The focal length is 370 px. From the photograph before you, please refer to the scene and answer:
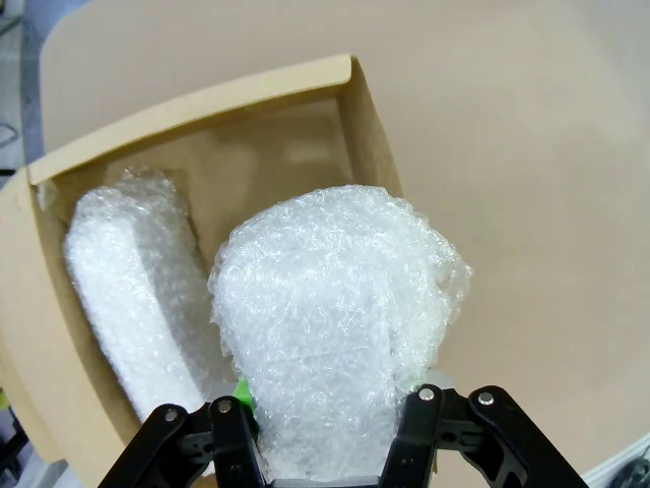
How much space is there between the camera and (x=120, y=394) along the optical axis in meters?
0.19

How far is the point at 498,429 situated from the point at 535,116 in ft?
0.81

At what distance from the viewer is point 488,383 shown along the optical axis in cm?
27.9

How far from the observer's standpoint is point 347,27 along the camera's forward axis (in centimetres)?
22.6

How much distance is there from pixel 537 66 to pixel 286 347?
0.924 feet

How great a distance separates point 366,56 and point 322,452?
0.24m

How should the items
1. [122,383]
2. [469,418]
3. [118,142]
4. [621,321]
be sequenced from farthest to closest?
[621,321]
[122,383]
[118,142]
[469,418]

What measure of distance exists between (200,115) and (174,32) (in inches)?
5.33

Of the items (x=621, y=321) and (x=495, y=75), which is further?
(x=621, y=321)

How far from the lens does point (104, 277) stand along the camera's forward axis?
169 millimetres

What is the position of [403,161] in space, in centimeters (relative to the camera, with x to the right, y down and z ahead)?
(5.2, -6.1, 24.4)

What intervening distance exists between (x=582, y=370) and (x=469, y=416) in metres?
0.29

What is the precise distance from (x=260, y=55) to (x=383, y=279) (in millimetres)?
199

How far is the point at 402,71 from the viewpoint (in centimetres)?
23.3

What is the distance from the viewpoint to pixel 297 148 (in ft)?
0.78

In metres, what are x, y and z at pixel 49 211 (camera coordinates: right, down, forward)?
(-0.155, -0.021, 0.164)

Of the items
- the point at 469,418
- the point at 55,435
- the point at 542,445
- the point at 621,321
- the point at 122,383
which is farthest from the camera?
the point at 621,321

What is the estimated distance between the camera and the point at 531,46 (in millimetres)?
231

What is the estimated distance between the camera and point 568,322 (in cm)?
27.4

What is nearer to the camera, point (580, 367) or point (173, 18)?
point (173, 18)

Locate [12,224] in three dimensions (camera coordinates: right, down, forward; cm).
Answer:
(-18.8, -1.5, 16.2)

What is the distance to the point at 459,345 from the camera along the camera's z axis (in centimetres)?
27.1

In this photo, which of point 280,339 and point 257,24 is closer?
point 280,339
